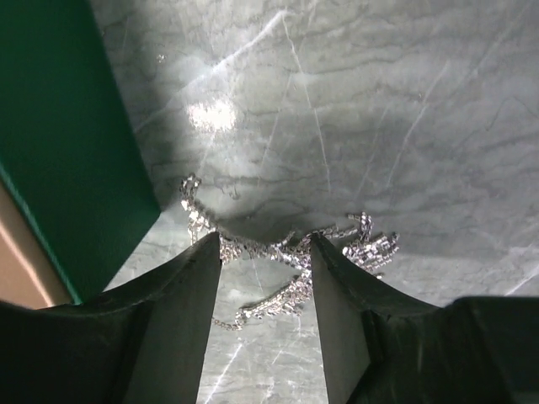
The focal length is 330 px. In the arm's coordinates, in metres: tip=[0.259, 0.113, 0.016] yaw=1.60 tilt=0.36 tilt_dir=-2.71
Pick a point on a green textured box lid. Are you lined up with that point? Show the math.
Green textured box lid: pixel (73, 174)
Where the gripper would land: (266, 232)
Gap right in the picture ≈ -0.054 m
Gap up in the picture ≈ 0.047 m
Picture right, in the arm's axes = (cos(yaw), sin(yaw)) = (cos(1.60), sin(1.60)) = (-0.029, 1.000)
Picture up, in the arm's axes = (-sin(yaw), cos(yaw)) = (-1.000, -0.029)
Move = gap right * picture right + gap up * picture up = -0.054 * (-0.029, 1.000) + 0.047 * (-1.000, -0.029) = (-0.045, -0.055) m
Goal = tip + move = (0.259, 0.113) + (-0.045, -0.055) = (0.214, 0.058) m
Distance to move = sqrt((-0.045)^2 + (-0.055)^2) = 0.071 m
Lined up (within 0.02 m)? 0.071 >= 0.02, so no
